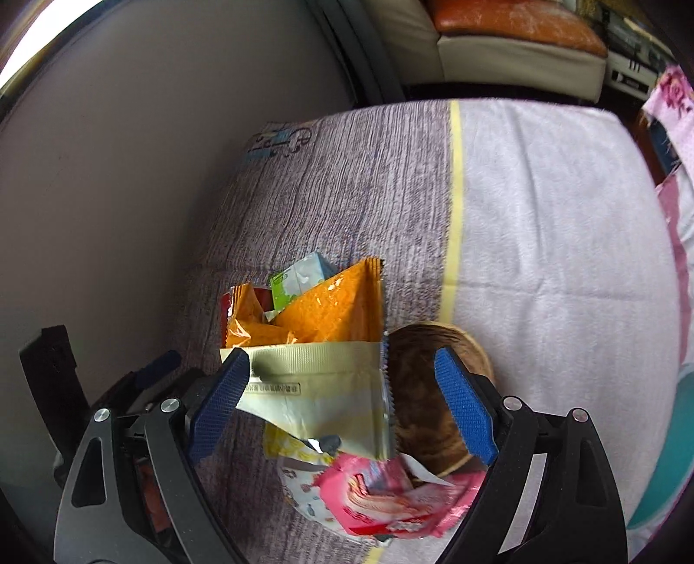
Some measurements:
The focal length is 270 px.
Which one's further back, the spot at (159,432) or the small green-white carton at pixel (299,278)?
The small green-white carton at pixel (299,278)
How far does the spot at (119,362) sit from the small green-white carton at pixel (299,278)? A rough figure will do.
About 34 centimeters
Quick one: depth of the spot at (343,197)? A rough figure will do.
About 26 centimeters
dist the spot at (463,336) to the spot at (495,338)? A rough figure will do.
About 4 centimeters
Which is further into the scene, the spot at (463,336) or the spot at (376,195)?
The spot at (376,195)
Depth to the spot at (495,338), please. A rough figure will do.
About 16 centimeters
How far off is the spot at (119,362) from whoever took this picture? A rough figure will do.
About 28 centimeters
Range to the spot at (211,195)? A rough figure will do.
About 38 centimeters
